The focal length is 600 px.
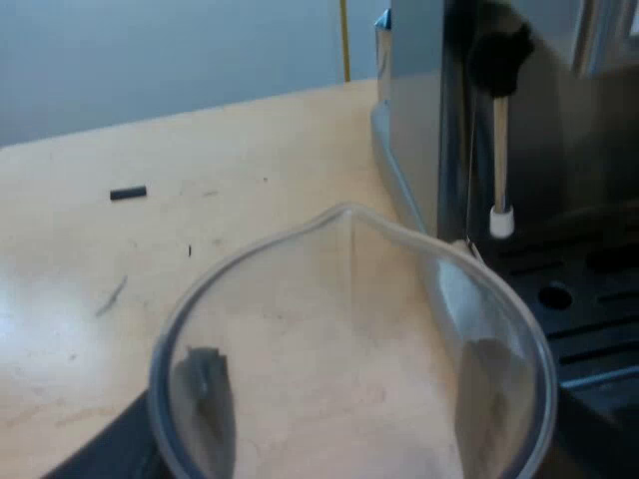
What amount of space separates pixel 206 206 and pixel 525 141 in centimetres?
28.2

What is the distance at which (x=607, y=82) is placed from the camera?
1.041ft

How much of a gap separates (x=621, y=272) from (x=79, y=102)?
100.8 cm

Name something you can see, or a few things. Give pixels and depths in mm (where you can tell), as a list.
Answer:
- steam wand (501, 150): 311 mm
- drip tray (589, 319): 328 mm
- measuring glass (344, 328)
- espresso machine (420, 101): 351 mm

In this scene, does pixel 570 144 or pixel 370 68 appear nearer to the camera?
pixel 570 144

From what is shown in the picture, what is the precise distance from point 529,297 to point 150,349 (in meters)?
0.251

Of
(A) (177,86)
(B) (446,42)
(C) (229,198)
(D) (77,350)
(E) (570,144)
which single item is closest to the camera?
(B) (446,42)

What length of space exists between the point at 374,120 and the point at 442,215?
0.156 meters

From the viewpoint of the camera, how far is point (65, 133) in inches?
44.20

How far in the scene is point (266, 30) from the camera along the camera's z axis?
1078 mm

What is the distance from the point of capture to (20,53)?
1019mm

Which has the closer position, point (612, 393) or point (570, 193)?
point (612, 393)

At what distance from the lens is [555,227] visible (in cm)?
37.7

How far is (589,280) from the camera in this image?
346 mm

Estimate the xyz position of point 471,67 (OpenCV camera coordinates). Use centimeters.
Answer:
(6.9, -8.9, 29.1)

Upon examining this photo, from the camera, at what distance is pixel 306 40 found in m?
1.102

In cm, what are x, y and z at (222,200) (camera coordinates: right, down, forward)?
(-9.0, -4.7, 52.0)

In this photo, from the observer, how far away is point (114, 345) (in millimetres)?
422
